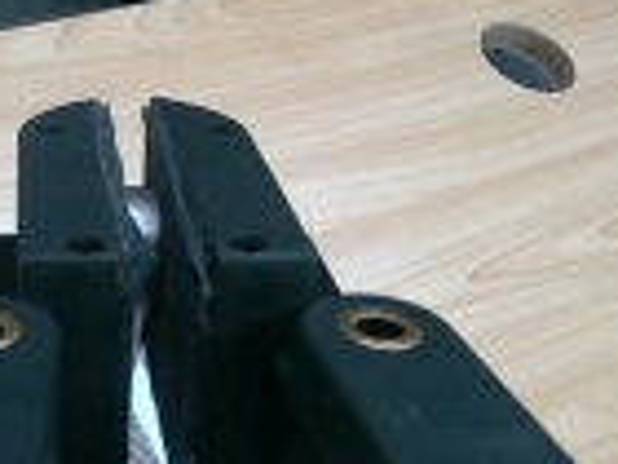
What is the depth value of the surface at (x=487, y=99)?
~490 millimetres
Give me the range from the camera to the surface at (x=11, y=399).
~66 millimetres
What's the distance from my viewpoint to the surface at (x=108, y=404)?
~86 millimetres
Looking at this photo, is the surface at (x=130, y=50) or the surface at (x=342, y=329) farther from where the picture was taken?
the surface at (x=130, y=50)
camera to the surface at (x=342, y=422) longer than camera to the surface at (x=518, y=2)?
no
